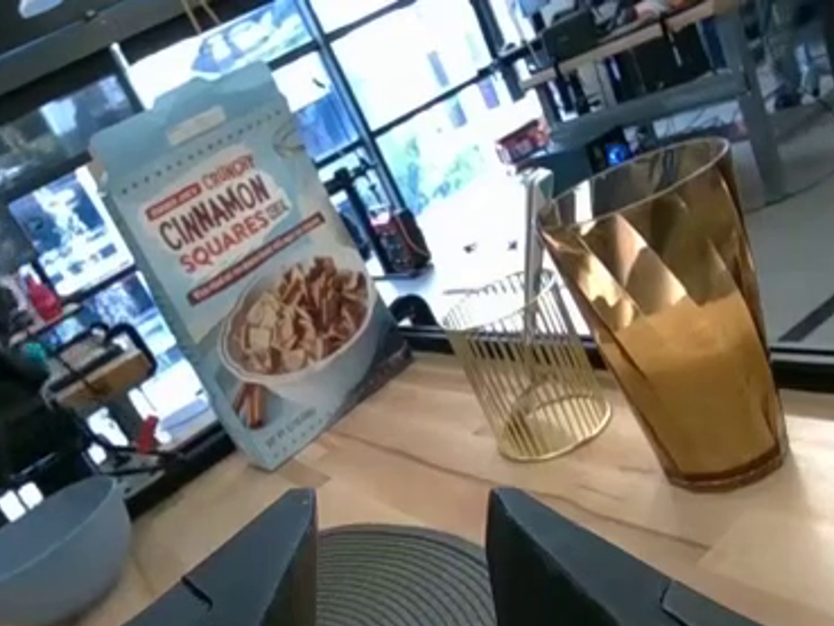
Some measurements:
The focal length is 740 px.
Question: right or left: where does the bowl at (44, 568) have to go to get to the cereal box at (274, 313)?
Answer: right

Question: is the cereal box at (274, 313) narrow enough for a gripper opening of 0.4 m? (Y/N)
Answer: Y

Question: Regarding the picture, is the cereal box at (274, 313) down or up from the bowl at (44, 568)?
Answer: up

